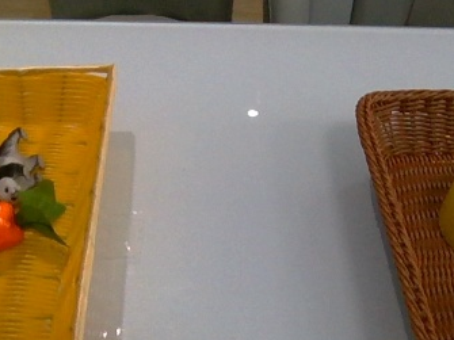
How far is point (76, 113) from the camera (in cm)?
60.5
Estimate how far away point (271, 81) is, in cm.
74.5
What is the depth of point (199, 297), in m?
0.488
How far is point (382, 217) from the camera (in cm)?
45.4
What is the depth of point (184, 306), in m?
0.485
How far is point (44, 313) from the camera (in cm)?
45.6
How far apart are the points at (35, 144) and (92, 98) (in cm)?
8.1
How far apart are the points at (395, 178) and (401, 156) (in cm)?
4.3
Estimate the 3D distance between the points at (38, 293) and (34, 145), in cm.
17.8
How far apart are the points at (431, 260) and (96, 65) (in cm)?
41.2
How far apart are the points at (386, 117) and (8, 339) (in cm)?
43.7
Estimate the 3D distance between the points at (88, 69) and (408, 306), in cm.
43.7
